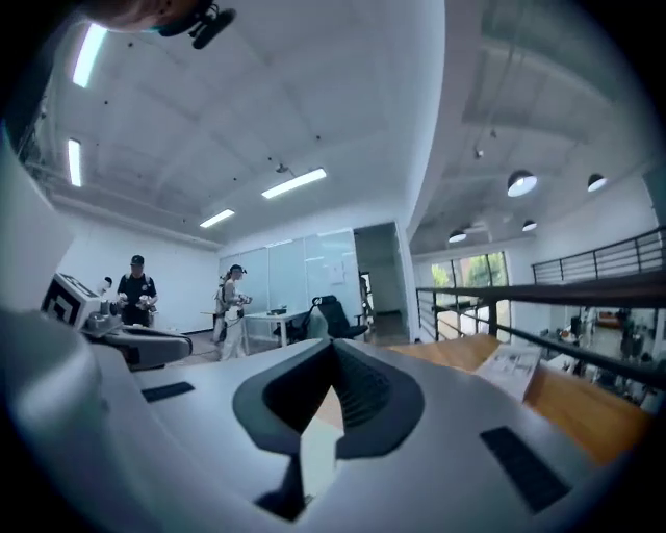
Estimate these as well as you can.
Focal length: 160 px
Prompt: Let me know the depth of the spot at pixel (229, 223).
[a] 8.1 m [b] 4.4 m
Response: b

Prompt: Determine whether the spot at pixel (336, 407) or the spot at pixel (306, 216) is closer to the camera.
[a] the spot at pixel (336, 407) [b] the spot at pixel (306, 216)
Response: a

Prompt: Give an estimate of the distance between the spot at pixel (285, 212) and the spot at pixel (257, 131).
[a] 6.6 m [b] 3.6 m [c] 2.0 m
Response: c

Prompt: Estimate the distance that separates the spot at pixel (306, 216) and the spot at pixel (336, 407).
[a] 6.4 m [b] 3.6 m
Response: b

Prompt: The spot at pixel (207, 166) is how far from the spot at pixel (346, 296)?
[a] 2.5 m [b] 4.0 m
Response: b

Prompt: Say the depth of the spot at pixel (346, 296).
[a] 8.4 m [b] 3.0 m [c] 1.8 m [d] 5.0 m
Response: b

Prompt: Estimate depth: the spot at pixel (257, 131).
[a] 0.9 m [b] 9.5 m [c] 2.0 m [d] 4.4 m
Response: c

